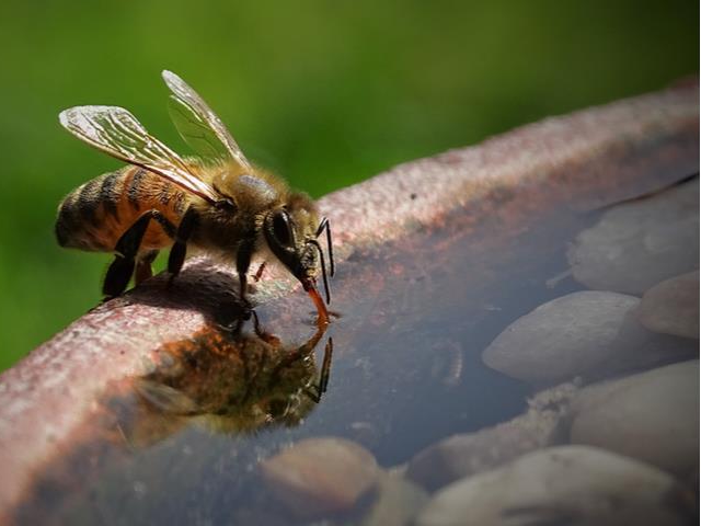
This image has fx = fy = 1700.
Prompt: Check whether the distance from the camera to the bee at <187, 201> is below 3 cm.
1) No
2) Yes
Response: 1) No

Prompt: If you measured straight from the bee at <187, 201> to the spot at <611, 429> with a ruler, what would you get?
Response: 24 mm

